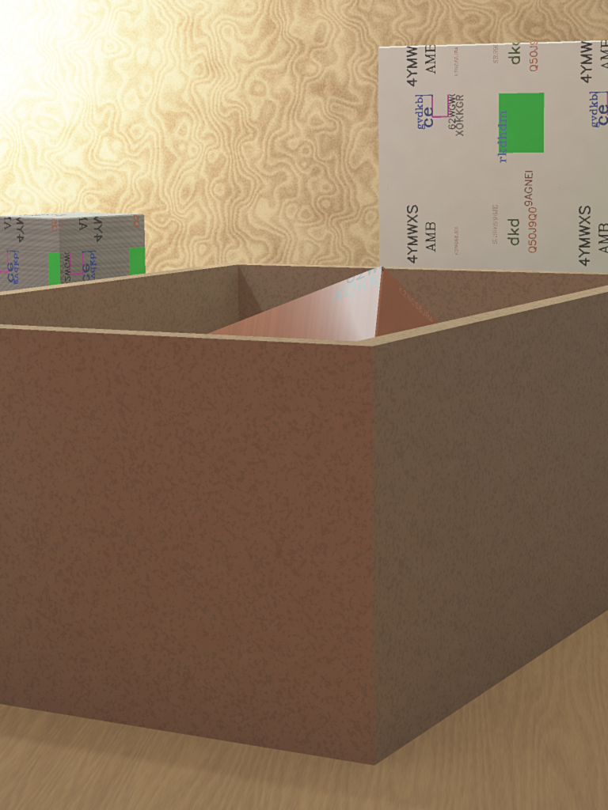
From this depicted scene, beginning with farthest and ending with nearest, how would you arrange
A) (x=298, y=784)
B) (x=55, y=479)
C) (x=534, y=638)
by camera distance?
(x=534, y=638) > (x=55, y=479) > (x=298, y=784)

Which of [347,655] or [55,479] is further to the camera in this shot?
[55,479]

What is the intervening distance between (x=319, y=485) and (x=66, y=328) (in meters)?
0.141

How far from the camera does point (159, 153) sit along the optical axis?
1.664 meters

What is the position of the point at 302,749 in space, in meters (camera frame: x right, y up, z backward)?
(-0.001, -0.142, -0.782)

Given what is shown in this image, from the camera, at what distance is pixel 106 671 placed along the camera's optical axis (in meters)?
0.825

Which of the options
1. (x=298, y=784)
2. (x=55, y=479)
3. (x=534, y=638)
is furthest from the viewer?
(x=534, y=638)

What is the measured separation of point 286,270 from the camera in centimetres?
119.8

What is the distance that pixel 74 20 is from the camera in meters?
1.655

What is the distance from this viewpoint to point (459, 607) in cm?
83.4

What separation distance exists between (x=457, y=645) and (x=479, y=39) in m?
0.896

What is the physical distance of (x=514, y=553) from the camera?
88.8 cm

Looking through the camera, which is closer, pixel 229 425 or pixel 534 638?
pixel 229 425

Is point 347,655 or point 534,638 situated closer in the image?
point 347,655

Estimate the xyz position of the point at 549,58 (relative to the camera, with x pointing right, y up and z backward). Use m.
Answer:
(0.154, 0.219, -1.198)

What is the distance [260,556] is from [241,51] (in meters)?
0.941

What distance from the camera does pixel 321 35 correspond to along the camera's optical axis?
5.368ft

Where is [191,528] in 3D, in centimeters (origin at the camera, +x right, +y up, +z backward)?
(-4.7, -5.2, -79.4)

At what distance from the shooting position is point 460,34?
1.625 metres

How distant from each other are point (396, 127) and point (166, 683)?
1.766 feet

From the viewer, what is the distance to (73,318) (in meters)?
1.058

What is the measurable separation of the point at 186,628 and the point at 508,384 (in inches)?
7.45

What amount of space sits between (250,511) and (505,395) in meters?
0.151
